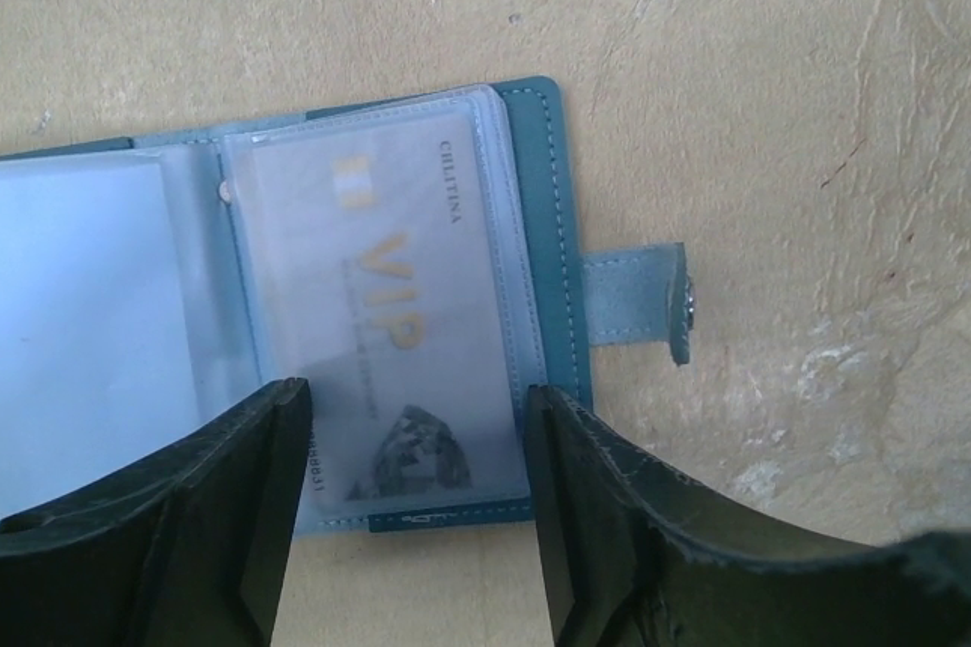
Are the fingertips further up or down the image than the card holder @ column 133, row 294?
down
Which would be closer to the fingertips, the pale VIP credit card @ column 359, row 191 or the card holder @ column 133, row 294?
pale VIP credit card
